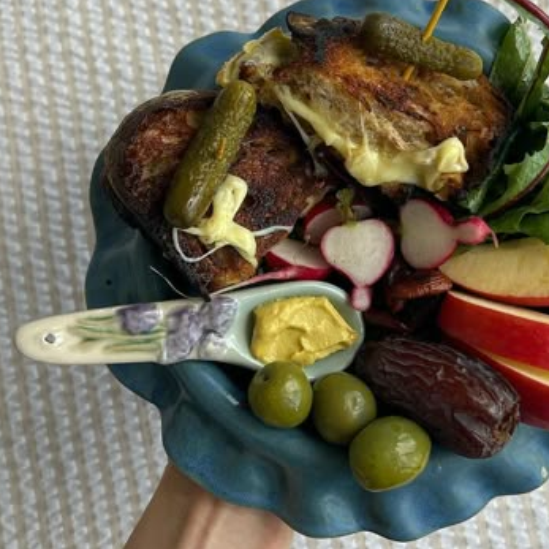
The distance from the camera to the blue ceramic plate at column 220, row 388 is 538 mm.
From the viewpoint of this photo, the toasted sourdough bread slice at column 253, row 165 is 545 mm away.
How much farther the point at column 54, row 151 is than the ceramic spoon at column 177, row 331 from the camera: 145 mm.
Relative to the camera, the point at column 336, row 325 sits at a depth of 555 mm.
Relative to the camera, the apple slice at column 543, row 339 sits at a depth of 535 mm.
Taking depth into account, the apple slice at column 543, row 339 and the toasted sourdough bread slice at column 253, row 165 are 117 mm apart.
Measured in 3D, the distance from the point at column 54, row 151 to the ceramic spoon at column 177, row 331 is 177 mm.
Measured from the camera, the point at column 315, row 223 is 569 mm away.
